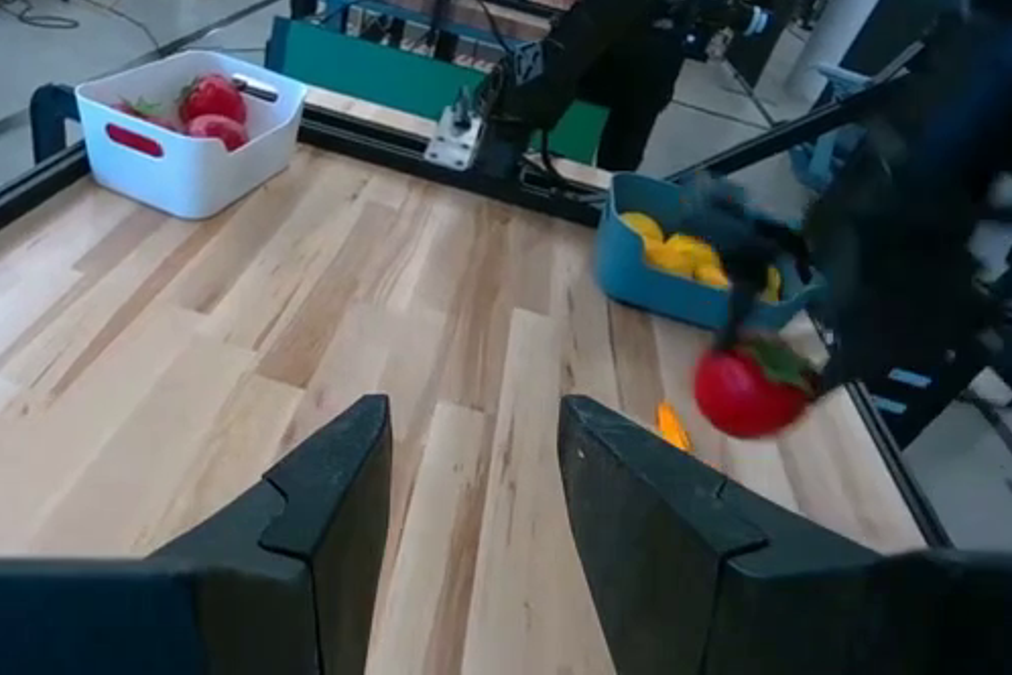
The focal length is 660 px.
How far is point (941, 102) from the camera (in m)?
0.281
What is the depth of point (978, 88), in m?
0.270
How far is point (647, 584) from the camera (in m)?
0.075
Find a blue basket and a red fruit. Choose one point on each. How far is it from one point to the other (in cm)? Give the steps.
Blue basket: at (637, 285), depth ≈ 59.9 cm
Red fruit: at (754, 379), depth ≈ 37.8 cm
Difference across the image ≈ 6.4 cm
Depth difference = 59.9 − 37.8 = 22.1 cm
Distance = √(difference across the image² + depth difference²) = √(6.4² + 22.1²) = 23.0 cm
